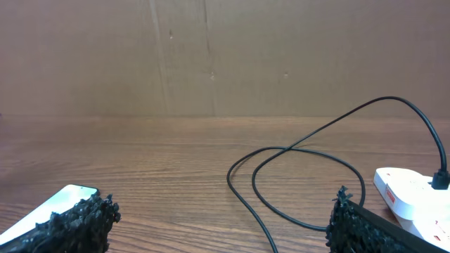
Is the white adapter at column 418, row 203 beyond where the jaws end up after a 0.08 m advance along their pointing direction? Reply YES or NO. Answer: YES
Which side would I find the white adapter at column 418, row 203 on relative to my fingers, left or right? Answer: right
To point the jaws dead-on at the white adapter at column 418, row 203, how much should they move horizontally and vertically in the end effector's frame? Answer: right: 0.221 m, then down: 0.117 m
